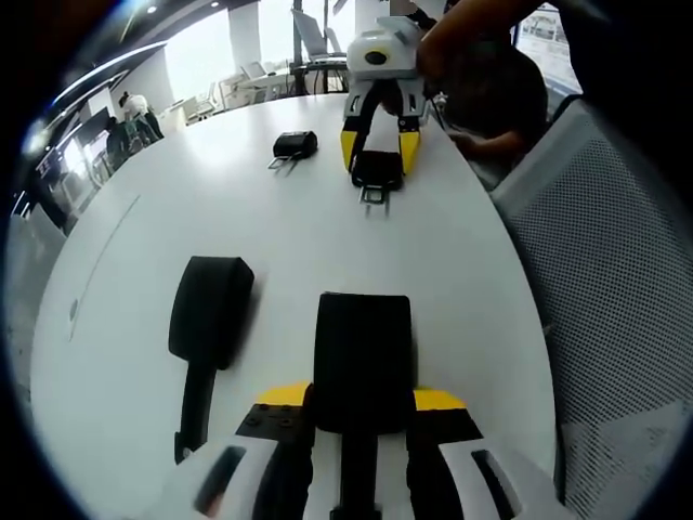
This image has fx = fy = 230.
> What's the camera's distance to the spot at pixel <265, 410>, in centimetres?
approx. 7.4 centimetres
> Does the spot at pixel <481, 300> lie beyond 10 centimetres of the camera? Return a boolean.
true
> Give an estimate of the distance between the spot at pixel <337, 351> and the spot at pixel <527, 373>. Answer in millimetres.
approx. 132 millimetres
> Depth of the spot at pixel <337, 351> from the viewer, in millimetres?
approx. 99 millimetres
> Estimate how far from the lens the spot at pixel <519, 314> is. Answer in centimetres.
approx. 14.1 centimetres
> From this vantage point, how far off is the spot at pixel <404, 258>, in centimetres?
approx. 16.7 centimetres
